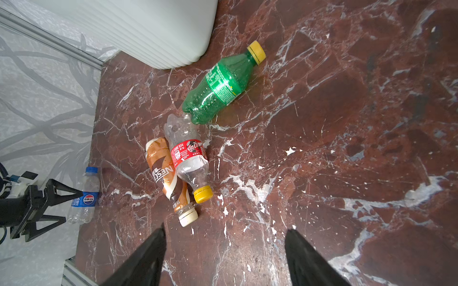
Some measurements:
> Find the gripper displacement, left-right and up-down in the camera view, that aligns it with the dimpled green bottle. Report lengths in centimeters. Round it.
1cm right / 5cm up
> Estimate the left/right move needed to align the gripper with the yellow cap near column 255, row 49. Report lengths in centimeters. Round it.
5cm right
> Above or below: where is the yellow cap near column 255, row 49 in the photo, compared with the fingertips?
above
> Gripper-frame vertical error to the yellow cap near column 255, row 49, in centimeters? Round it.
10cm up
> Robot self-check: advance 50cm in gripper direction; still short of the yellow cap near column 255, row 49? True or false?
false
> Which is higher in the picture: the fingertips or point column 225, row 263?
the fingertips
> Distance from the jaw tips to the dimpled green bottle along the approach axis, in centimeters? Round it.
20cm
